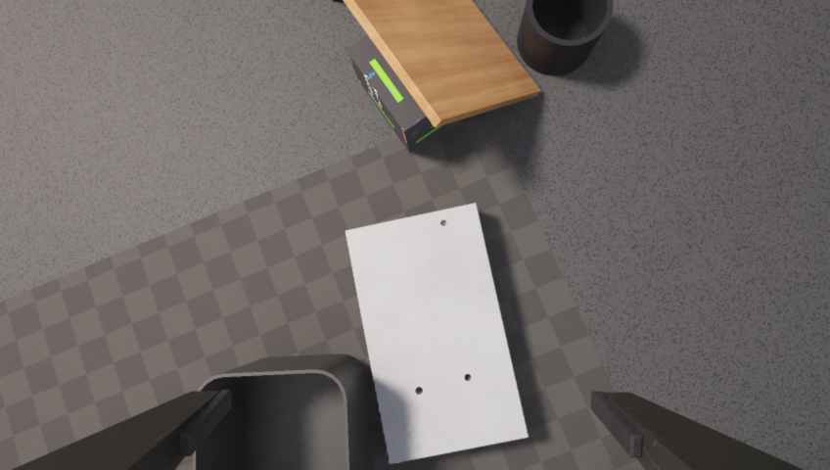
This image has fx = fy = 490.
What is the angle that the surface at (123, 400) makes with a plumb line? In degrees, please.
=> roughly 90°
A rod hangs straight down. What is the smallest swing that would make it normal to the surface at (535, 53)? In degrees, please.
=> roughly 90°
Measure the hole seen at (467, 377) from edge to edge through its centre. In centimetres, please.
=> roughly 0.4 centimeters
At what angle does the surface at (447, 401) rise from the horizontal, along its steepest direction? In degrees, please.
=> roughly 0°
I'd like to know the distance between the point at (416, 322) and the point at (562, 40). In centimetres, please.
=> roughly 19.9 centimeters
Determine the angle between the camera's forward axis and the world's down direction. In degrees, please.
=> roughly 7°
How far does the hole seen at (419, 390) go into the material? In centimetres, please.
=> roughly 0.8 centimeters
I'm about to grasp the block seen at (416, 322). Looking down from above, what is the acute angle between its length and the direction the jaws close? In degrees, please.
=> roughly 78°
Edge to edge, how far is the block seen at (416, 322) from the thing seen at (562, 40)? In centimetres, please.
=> roughly 10.8 centimeters
